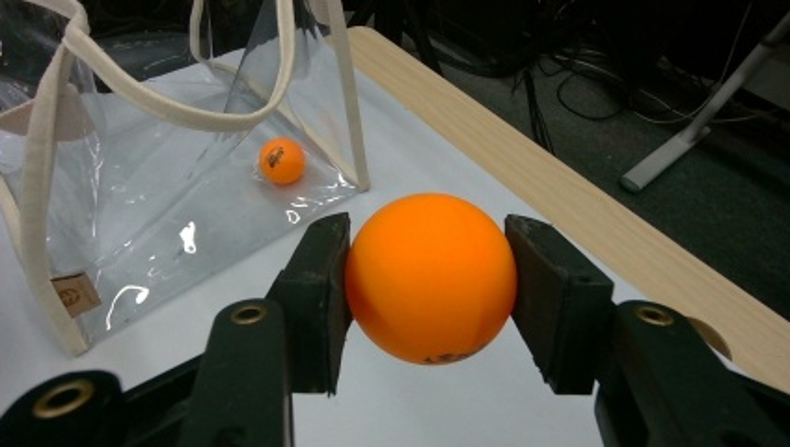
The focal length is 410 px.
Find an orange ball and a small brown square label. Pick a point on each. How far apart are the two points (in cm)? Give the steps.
Orange ball: at (280, 155), depth: about 34.0 cm
Small brown square label: at (75, 289), depth: about 25.2 cm
Gap in the image plane: about 14.4 cm
Depth gap = 34.0 - 25.2 = 8.8 cm
Straight-line distance = sqrt(gap in the image plane^2 + depth gap^2) = sqrt(14.4^2 + 8.8^2) = 16.9 cm
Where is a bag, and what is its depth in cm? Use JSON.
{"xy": [140, 202], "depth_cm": 34.5}
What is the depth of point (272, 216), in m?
0.346
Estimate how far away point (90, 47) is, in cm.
16.2
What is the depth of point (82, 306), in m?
0.260
